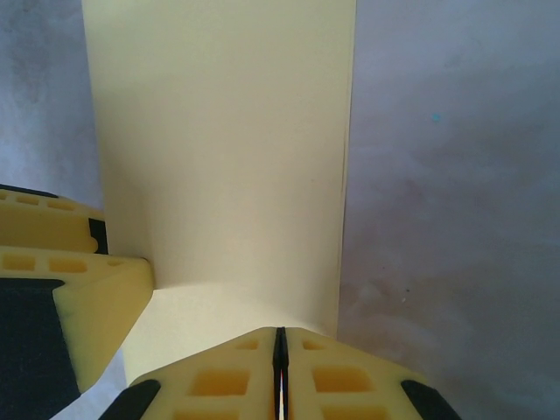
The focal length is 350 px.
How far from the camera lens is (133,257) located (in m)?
0.14

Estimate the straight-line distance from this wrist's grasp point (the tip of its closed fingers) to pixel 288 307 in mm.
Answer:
14

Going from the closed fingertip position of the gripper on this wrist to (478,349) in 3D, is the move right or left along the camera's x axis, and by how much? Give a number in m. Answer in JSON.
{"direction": "right", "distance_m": 0.043}

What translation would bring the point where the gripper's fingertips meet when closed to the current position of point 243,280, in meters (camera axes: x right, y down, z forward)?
(-0.013, -0.013, 0.020)

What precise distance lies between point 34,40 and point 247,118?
0.15m

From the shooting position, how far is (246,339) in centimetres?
8.1

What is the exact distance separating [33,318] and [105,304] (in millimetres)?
19

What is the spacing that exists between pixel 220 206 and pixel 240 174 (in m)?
0.01

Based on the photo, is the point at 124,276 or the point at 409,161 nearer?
the point at 409,161

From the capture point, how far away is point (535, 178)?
0.07 m

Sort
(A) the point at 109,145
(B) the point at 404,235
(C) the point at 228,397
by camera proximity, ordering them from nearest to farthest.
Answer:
(C) the point at 228,397 < (B) the point at 404,235 < (A) the point at 109,145

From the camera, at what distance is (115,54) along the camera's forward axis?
129mm

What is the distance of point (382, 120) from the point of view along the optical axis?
8.0 centimetres

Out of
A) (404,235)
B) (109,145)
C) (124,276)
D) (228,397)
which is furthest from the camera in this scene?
(109,145)

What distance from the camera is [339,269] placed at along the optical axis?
9.3cm

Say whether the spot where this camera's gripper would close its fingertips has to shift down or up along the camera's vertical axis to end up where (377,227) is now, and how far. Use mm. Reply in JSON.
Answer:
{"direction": "up", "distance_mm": 32}

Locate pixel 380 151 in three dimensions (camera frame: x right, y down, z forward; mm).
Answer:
(24, -15, 81)

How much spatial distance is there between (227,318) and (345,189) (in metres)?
0.06

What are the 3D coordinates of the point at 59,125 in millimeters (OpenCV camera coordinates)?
(-114, -45, 175)

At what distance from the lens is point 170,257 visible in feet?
0.43

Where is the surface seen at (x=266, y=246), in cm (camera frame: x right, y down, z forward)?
(-0.4, 1.0, 10.5)

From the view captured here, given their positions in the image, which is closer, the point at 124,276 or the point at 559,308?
the point at 559,308

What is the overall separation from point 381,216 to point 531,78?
4.0 centimetres

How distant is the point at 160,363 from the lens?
14.8 centimetres

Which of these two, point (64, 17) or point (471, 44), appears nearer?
point (471, 44)

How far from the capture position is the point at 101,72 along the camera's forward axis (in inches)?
5.32

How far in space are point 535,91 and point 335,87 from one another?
4.1 cm
